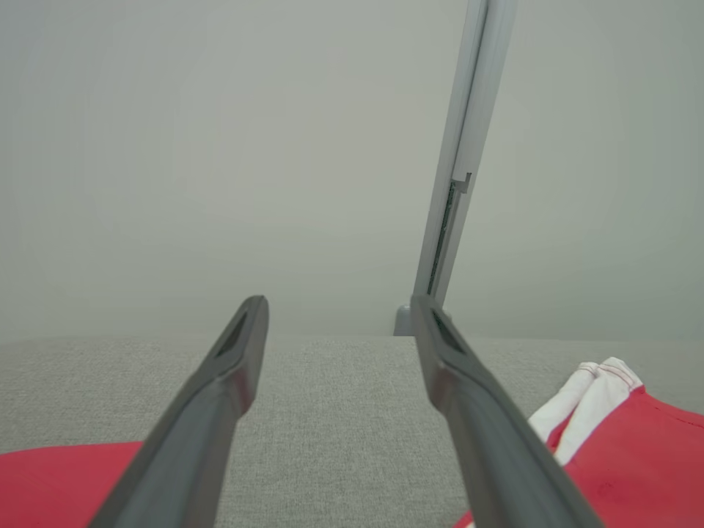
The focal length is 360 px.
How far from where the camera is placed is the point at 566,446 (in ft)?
0.782

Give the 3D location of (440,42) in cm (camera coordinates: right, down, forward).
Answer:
(13.1, -32.7, 54.0)

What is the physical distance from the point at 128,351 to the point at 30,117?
44.2 centimetres

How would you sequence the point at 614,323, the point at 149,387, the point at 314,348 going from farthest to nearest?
the point at 614,323, the point at 314,348, the point at 149,387

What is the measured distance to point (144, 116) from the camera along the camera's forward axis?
53.7 cm

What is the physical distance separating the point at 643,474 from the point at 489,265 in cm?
49.0

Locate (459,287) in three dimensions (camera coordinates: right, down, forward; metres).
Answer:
(0.209, 0.045, 0.697)

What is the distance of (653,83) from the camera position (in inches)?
22.45

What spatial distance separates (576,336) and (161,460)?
889 mm

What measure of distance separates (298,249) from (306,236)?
0.094 ft

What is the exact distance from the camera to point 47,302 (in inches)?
25.15

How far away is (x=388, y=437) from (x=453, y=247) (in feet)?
1.544

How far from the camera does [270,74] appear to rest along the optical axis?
535 millimetres

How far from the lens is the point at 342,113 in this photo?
0.565 meters

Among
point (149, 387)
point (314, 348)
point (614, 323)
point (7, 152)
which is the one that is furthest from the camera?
point (614, 323)

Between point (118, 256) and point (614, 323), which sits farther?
point (614, 323)

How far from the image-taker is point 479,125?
0.582 metres

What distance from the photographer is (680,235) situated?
2.252 feet

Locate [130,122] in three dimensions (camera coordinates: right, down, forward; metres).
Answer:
(-0.334, -0.213, 0.539)

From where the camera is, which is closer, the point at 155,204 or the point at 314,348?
the point at 314,348

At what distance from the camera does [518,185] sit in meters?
0.623

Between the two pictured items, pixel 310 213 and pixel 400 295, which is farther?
pixel 400 295

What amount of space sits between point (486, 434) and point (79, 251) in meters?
0.738
